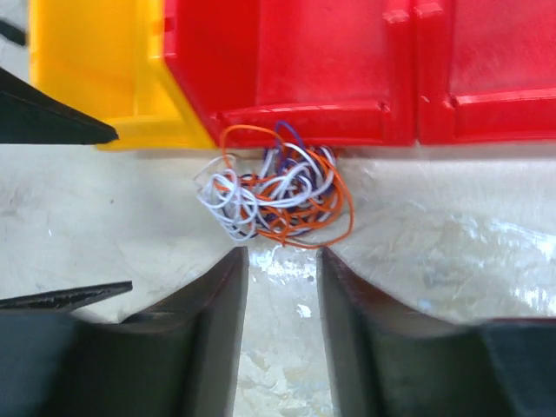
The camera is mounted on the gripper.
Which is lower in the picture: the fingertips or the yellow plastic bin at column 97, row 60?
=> The fingertips are lower in the picture.
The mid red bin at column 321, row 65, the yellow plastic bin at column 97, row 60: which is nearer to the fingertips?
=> Comparing the mid red bin at column 321, row 65 with the yellow plastic bin at column 97, row 60, the fingertips are nearer to the mid red bin.
